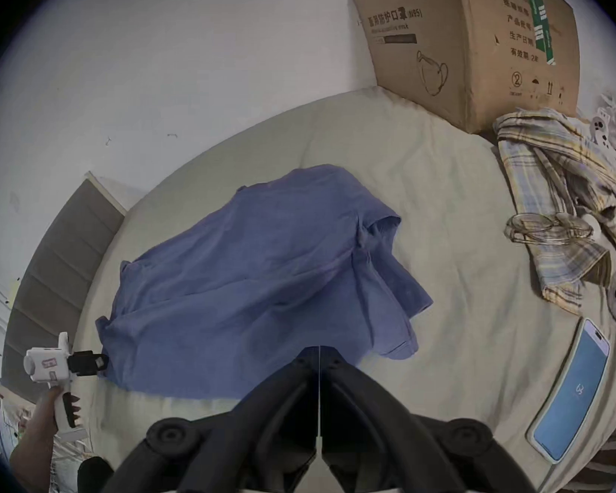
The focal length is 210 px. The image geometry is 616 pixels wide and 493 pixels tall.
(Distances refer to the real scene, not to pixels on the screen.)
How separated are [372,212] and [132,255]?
26.99 inches

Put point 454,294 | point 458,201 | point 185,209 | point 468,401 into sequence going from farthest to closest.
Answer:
point 185,209 → point 458,201 → point 454,294 → point 468,401

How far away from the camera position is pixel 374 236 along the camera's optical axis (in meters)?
0.238

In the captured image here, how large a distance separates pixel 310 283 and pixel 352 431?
0.176m

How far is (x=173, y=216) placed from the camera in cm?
52.4

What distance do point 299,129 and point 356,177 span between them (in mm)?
344

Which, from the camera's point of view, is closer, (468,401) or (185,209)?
(468,401)

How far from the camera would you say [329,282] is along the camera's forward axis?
227 millimetres

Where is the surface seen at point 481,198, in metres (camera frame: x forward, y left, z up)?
(0.226, -0.241, 0.073)

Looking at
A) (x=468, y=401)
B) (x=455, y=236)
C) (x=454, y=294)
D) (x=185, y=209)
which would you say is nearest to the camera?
(x=468, y=401)

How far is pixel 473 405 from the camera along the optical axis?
0.108 m

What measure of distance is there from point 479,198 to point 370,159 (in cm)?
19.8

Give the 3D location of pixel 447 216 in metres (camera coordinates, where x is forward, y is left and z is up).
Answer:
(0.230, -0.176, 0.041)

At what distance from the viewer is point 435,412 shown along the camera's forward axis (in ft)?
0.394

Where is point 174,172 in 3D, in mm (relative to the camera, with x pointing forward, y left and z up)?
(877, 654, 369)

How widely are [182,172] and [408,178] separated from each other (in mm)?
898

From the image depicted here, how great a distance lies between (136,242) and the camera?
563mm

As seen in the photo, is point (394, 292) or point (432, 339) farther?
point (394, 292)

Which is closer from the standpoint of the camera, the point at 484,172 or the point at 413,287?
the point at 413,287

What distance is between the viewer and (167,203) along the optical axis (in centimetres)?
62.7

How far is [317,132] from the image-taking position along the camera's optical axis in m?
0.506

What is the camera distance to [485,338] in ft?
0.454

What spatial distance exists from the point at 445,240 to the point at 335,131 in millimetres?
395
